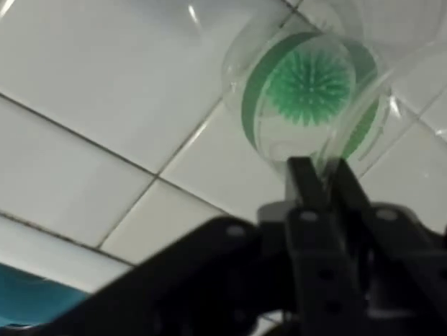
(1) depth of pixel (399, 27) relative to pixel (334, 273), how much more
Solution: 0.173 metres
(2) depth of pixel (427, 55) relative to pixel (303, 281), how much more
Solution: 0.186 metres
(3) What's the z-distance of pixel (232, 53) from the camera?
Solution: 0.256 metres
(4) What's the distance from my viewpoint to pixel (88, 235)?
Solution: 0.293 metres
(5) Need depth of pixel (424, 40) from the camera.
Solution: 0.282 metres
(6) Let me check the distance from pixel (232, 53) to pixel (424, 40).
Solution: 0.108 metres
(7) I'd like to know the distance between pixel (334, 273) and pixel (399, 27).
Solution: 0.209 metres
